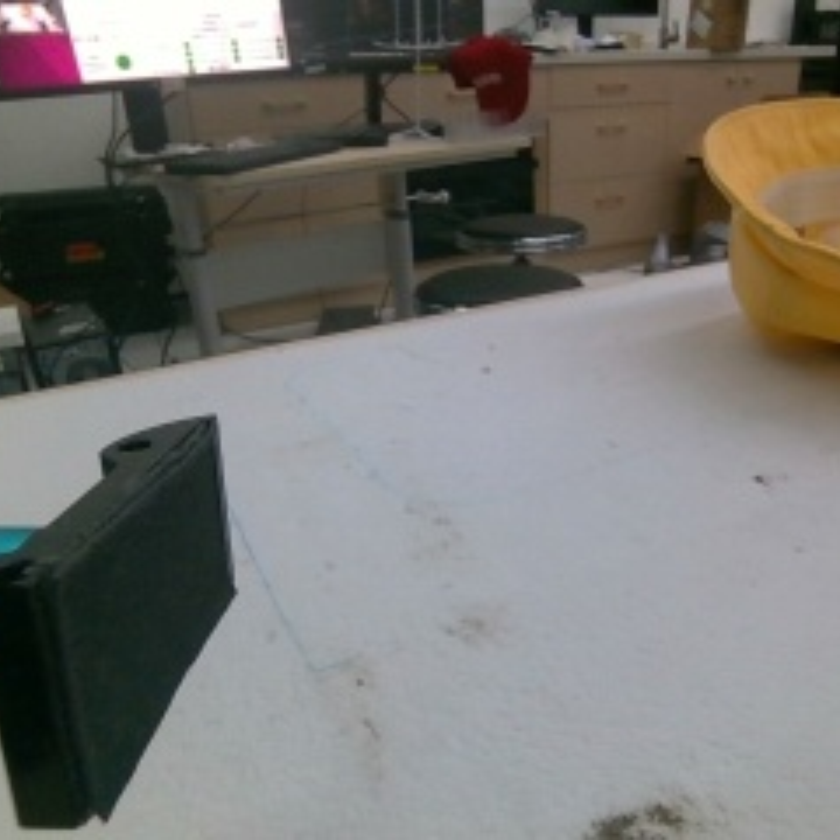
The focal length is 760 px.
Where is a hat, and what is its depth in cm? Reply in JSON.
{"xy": [488, 61], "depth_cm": 167.5}
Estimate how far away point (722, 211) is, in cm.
306.3
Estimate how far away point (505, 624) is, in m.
0.207
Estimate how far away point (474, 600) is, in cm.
21.7
